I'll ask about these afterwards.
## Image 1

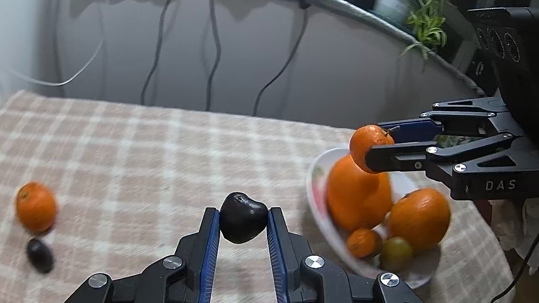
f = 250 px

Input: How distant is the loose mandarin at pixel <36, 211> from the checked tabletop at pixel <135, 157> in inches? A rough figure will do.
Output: I get 5 in.
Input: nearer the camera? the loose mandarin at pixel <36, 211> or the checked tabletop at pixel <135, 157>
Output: The loose mandarin is nearer.
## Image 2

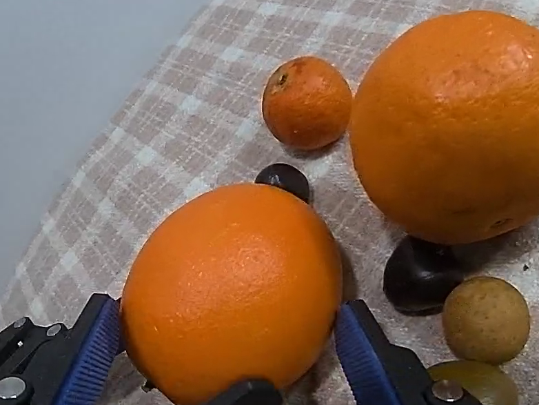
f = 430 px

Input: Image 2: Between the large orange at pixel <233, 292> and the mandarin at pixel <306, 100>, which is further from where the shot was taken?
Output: The mandarin sits farther back.
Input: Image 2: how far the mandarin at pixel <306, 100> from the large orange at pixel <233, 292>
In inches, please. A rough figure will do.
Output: roughly 3 in
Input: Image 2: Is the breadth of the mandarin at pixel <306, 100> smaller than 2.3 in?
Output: Yes.
